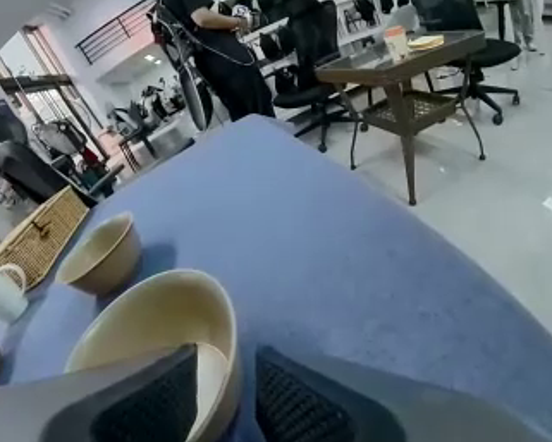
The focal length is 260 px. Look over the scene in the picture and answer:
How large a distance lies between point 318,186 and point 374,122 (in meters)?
1.261

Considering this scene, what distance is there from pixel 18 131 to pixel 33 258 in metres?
0.442

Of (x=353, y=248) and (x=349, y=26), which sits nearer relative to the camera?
(x=353, y=248)

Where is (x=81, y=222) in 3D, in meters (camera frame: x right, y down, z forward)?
(-0.486, 0.004, 0.540)

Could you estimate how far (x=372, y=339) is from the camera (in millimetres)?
133

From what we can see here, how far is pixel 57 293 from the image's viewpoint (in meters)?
0.308

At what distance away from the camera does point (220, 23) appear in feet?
4.259

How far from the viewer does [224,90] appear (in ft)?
5.095

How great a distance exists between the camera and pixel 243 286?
0.198 metres

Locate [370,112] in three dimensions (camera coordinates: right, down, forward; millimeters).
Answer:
(543, -601, 1395)

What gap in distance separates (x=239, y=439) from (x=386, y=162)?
1746 mm

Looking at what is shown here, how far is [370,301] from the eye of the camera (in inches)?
5.95

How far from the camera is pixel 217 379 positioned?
0.423 feet

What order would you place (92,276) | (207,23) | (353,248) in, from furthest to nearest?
(207,23)
(92,276)
(353,248)

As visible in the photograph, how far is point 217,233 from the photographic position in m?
0.271

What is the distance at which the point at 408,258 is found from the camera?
0.537 ft

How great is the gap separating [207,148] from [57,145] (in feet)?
14.667

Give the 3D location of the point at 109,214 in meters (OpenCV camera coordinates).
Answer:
(-0.364, -0.016, 0.495)

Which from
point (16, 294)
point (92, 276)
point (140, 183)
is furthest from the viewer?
point (140, 183)

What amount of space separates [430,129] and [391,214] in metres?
1.923

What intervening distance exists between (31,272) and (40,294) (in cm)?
6.7

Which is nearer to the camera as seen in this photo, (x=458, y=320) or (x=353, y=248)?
(x=458, y=320)

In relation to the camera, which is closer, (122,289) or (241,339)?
(241,339)
